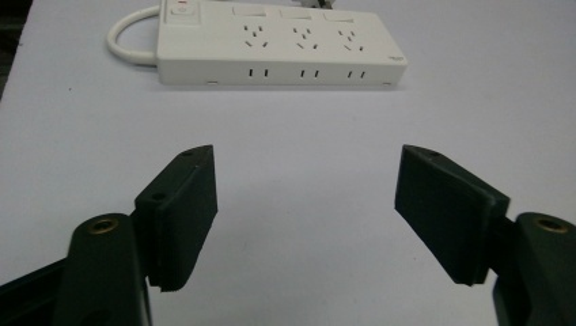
i need the depth for the surface at [165, 52]
Give it in cm.
Answer:
21.9
i need the depth for the surface at [482, 234]
Give it in cm.
Answer:
7.5
Depth of the surface at [291, 162] from the viewer? Give it in cm.
Answer:
20.9
